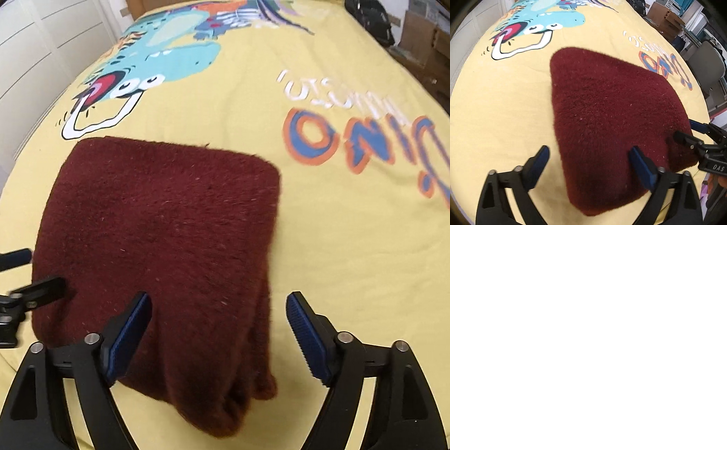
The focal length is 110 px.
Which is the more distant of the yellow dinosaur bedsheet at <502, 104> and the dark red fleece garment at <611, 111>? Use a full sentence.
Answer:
Seen from the camera, of the yellow dinosaur bedsheet at <502, 104> and the dark red fleece garment at <611, 111> the further one is the yellow dinosaur bedsheet.
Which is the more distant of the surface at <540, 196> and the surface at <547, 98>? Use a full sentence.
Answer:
Seen from the camera, of the surface at <540, 196> and the surface at <547, 98> the further one is the surface at <547, 98>.
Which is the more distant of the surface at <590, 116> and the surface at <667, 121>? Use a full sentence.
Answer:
Seen from the camera, of the surface at <590, 116> and the surface at <667, 121> the further one is the surface at <667, 121>.
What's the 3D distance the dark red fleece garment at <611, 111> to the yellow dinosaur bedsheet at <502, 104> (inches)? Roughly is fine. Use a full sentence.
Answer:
The straight-line distance between the dark red fleece garment at <611, 111> and the yellow dinosaur bedsheet at <502, 104> is 9 inches.
